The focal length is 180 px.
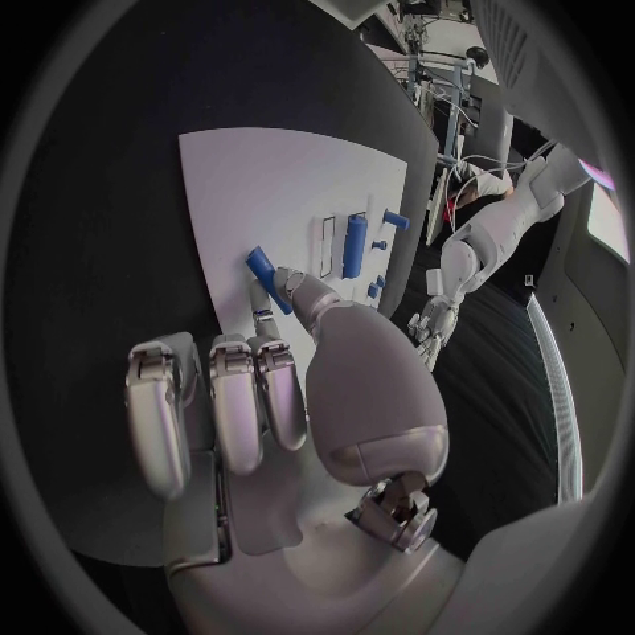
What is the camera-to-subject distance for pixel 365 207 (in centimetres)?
22.8

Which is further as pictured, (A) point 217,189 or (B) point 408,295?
(B) point 408,295

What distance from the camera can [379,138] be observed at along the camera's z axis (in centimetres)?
19.4

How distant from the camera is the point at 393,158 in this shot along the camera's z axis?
240mm

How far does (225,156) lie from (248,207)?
34mm

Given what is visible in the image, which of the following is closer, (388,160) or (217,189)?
(217,189)

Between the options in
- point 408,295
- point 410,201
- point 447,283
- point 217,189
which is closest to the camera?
point 217,189

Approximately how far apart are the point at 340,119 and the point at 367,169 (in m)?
0.075

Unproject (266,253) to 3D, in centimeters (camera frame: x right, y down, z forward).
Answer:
(-3.9, -4.3, 14.4)

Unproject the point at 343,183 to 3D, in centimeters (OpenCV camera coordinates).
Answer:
(3.4, -12.1, 17.8)

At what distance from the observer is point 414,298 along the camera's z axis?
143.2 cm

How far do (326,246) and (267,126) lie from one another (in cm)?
12.0

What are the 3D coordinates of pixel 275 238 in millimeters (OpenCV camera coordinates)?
(-32, -54, 146)

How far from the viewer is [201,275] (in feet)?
0.364

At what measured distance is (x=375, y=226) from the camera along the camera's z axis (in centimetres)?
26.9

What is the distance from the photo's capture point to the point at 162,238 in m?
0.081

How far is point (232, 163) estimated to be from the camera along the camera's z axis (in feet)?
0.306

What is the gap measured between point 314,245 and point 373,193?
0.429ft

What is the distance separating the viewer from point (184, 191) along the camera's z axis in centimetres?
8.1

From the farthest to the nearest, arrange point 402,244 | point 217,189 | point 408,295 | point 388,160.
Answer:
point 408,295, point 402,244, point 388,160, point 217,189

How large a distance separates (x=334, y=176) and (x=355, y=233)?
5.7 centimetres

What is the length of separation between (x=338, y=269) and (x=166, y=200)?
0.650ft

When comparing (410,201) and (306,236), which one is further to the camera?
(410,201)
